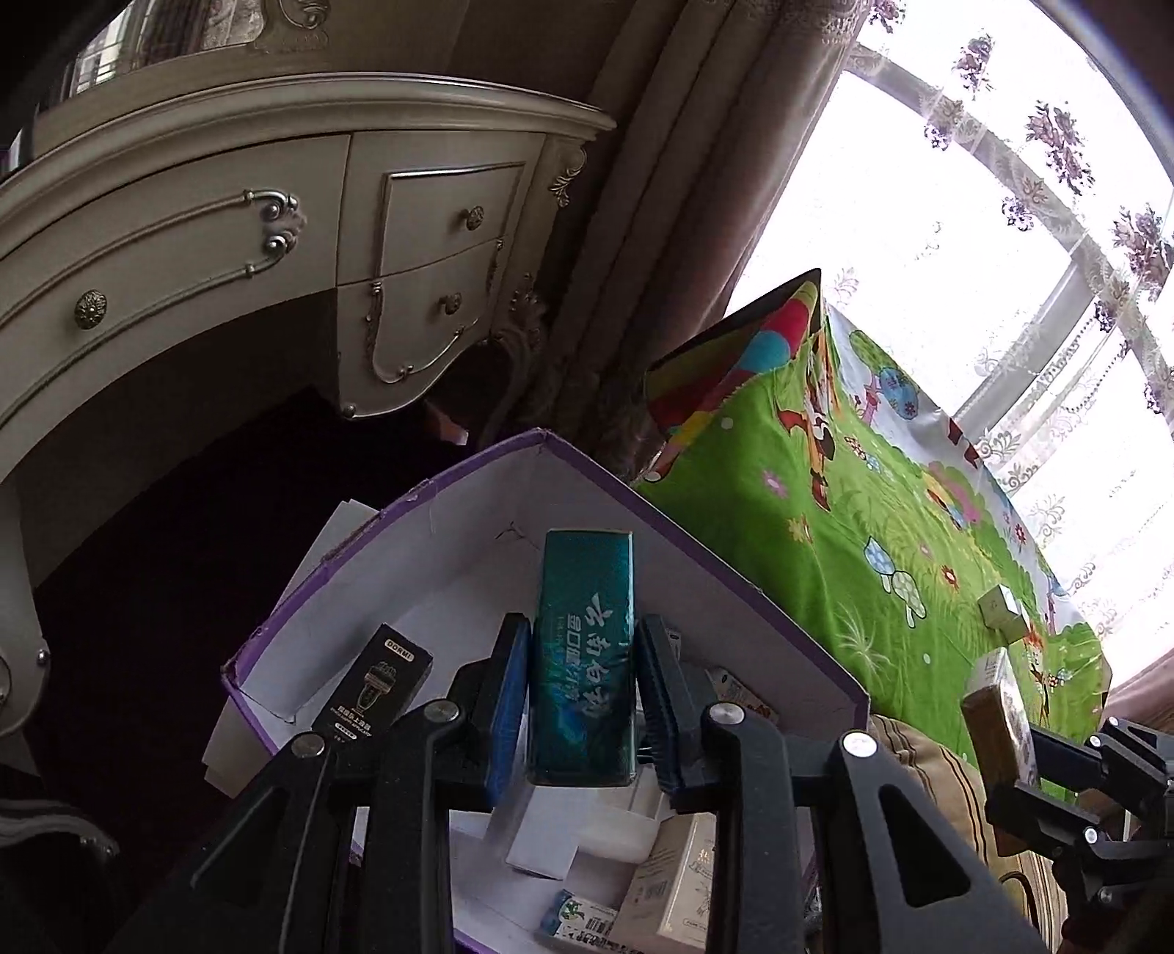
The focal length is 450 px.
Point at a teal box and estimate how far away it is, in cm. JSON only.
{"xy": [584, 654], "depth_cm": 9.9}
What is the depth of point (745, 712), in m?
0.076
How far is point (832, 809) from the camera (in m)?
0.057
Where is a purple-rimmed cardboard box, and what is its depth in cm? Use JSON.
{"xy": [470, 470], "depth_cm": 25.8}
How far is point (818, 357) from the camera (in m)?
0.445
